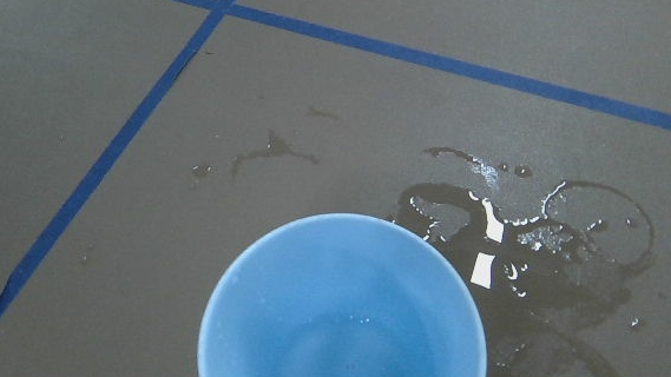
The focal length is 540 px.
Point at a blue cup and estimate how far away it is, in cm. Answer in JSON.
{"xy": [342, 355], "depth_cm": 22.0}
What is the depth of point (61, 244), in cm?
26.7
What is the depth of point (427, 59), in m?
0.303
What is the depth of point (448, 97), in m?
0.288
